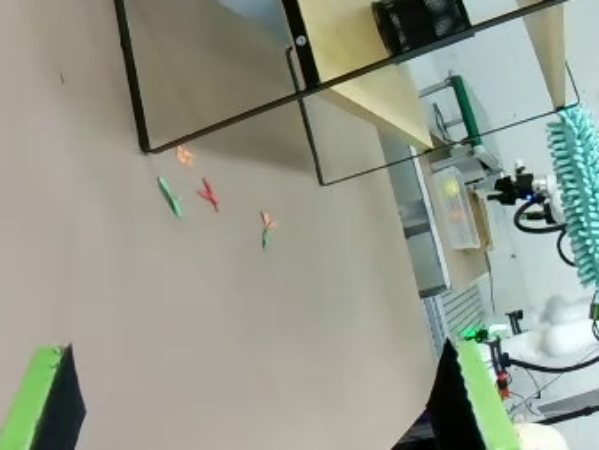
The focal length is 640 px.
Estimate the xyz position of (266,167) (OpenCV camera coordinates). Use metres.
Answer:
(-0.037, -0.065, 0.725)

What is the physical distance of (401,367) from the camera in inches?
39.26

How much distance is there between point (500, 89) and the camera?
11.387ft

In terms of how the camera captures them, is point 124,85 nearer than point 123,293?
No

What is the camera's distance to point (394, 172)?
2073 millimetres

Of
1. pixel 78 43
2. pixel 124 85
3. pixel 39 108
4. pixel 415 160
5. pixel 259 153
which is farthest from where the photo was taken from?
pixel 415 160

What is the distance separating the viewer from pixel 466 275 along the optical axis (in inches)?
90.74

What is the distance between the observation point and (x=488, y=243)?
2.619 meters

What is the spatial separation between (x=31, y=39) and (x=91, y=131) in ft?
0.271

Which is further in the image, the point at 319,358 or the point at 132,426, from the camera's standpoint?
the point at 319,358

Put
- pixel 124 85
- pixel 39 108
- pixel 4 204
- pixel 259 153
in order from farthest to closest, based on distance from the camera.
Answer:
1. pixel 259 153
2. pixel 124 85
3. pixel 39 108
4. pixel 4 204

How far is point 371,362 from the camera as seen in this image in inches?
34.65

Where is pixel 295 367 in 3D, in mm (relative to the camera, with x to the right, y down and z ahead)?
(-3, 149, 660)

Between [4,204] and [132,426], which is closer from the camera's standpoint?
[4,204]

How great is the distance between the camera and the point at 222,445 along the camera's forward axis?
1.662 ft

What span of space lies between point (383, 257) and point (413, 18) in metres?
0.434

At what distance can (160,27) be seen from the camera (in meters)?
0.583

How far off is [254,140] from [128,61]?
0.721ft

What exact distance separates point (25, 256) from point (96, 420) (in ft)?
0.377

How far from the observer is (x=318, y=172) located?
0.871 meters

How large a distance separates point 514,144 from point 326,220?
9.594 ft

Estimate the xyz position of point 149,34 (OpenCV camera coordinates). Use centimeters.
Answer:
(-13.6, -17.5, 56.1)

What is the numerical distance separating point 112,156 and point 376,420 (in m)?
0.547
